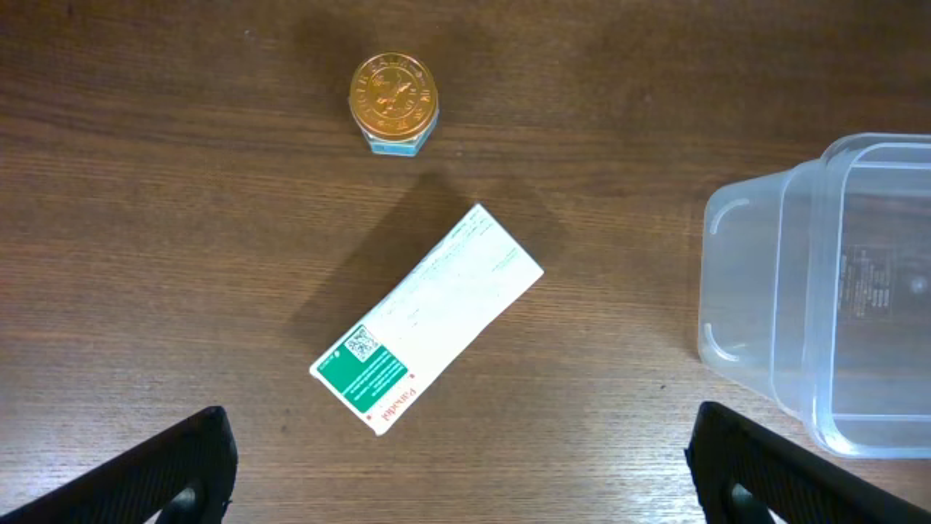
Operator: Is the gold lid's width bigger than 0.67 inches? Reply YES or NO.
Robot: YES
